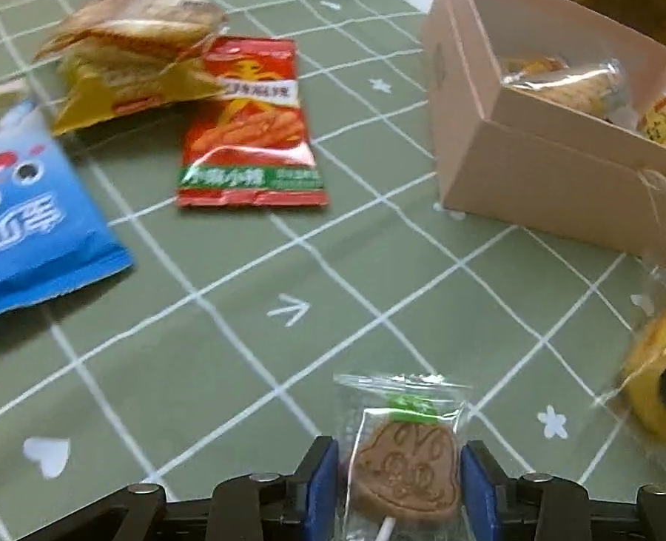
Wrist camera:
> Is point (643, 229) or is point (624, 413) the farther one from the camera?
Point (643, 229).
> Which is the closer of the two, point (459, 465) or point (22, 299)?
Point (459, 465).
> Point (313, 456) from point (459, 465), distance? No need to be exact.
38 mm.
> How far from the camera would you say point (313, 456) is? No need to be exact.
126 mm.
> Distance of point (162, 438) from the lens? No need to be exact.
159 mm.
